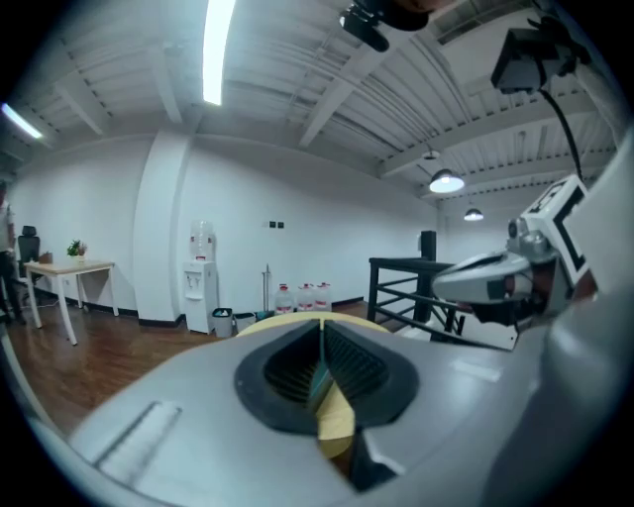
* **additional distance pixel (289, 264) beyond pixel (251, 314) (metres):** 0.4
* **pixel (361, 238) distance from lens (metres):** 2.7
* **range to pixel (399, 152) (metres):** 2.4
